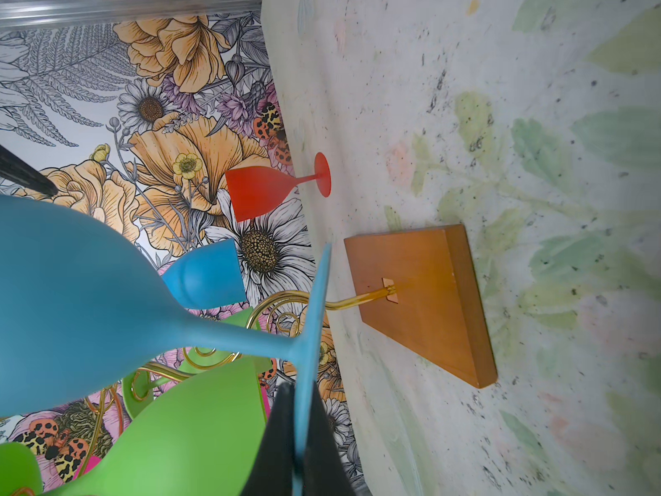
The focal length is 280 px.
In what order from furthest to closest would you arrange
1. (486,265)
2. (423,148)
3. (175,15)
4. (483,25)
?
1. (175,15)
2. (423,148)
3. (486,265)
4. (483,25)

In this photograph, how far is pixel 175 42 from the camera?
0.62 metres

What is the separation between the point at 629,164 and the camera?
14.3 centimetres

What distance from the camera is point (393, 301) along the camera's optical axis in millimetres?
335

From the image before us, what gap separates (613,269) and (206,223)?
658 mm

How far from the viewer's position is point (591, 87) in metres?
0.15

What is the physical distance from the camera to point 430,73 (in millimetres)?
230

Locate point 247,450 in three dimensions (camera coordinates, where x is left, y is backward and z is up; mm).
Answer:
(48, -160, -107)

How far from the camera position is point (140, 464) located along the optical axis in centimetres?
15.3

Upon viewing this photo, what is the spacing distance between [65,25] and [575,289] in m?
0.94

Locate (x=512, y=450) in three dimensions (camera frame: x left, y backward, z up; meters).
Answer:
(-0.145, -0.254, -0.152)

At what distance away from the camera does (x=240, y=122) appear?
668 mm

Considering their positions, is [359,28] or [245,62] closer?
[359,28]

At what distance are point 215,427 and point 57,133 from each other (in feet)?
2.40

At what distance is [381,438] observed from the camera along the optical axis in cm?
54.7

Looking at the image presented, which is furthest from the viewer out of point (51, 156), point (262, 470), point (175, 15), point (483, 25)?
point (175, 15)

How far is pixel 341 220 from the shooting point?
1.567 ft

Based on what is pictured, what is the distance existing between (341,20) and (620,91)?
0.29 m

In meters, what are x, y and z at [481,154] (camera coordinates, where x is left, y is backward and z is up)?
(-0.103, -0.208, 0.061)

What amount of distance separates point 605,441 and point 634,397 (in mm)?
37

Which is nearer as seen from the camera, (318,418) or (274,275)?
(318,418)
